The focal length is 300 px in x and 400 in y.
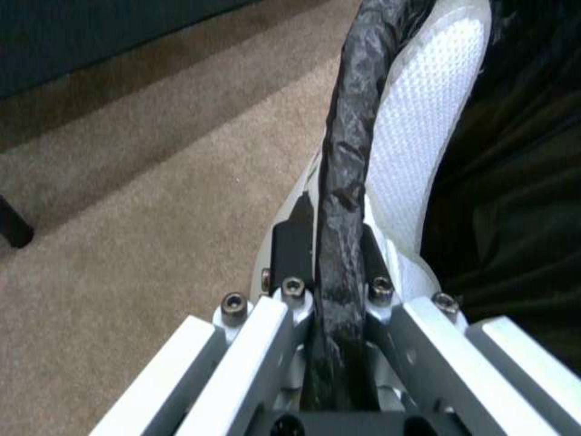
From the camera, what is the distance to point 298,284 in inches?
3.85

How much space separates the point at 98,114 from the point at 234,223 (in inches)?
10.40

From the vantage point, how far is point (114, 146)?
471 millimetres

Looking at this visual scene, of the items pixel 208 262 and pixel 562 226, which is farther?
pixel 208 262

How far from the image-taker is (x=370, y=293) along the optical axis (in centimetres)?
9.8

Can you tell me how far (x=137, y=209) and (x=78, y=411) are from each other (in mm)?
207

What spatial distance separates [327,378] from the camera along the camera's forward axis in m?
0.091

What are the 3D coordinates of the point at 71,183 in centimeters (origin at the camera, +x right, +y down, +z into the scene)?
(-32.2, -3.7, 43.2)

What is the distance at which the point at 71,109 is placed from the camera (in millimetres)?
475

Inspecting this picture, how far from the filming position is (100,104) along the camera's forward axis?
49.2cm

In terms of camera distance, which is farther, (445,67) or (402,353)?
(445,67)

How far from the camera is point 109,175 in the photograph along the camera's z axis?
0.450 m

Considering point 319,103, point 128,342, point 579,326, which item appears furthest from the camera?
point 319,103

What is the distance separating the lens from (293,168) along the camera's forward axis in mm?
546

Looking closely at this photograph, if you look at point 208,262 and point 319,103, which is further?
point 319,103

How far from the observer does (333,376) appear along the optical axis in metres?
0.091

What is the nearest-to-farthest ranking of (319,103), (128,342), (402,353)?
(402,353)
(128,342)
(319,103)

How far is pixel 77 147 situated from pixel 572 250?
23.15 inches

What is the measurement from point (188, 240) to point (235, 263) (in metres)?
0.075

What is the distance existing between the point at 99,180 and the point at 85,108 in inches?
4.34

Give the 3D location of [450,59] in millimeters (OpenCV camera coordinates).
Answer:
(82, -61, 150)

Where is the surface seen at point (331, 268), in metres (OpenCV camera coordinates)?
(0.014, 0.013, 0.098)

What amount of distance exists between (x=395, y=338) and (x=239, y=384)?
1.97 inches
